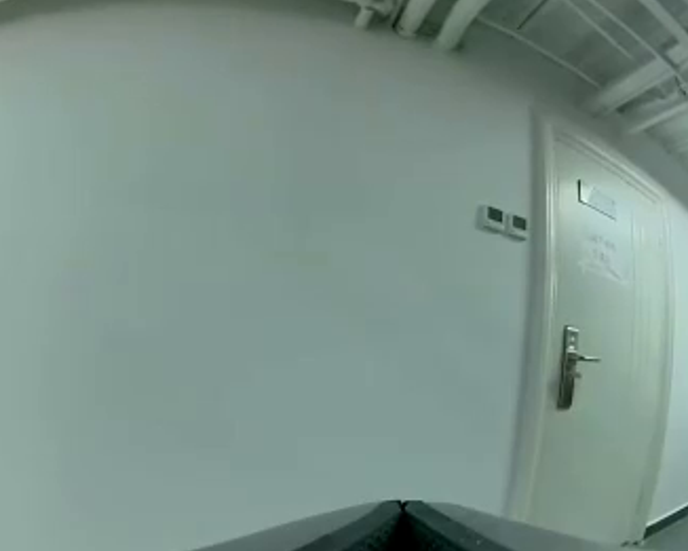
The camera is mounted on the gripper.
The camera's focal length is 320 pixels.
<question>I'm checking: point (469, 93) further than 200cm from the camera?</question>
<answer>nope</answer>
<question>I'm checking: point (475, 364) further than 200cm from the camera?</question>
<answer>nope</answer>
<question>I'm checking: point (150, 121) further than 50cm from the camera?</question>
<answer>yep</answer>
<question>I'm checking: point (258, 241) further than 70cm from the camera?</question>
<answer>yep</answer>
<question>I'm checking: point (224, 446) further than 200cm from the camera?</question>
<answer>nope</answer>
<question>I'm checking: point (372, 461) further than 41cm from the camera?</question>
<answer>yep</answer>
